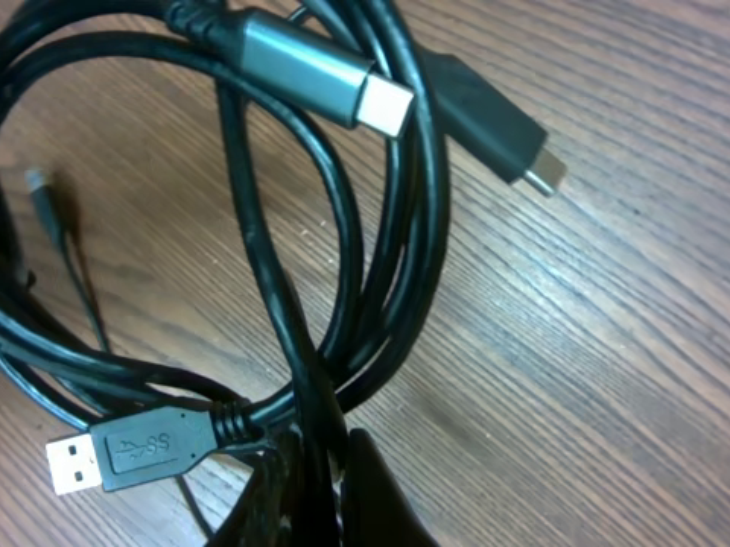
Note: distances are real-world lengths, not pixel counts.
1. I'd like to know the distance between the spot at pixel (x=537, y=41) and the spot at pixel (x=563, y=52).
0.013 m
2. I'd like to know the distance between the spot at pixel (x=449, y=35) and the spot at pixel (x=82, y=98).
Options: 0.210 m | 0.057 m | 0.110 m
0.210 m
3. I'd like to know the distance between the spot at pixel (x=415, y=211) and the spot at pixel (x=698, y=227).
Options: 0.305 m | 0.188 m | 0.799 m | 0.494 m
0.188 m
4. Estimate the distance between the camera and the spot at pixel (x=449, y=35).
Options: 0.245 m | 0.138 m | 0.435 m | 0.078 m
0.245 m
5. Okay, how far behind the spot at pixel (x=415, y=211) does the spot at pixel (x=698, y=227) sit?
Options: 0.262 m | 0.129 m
0.129 m
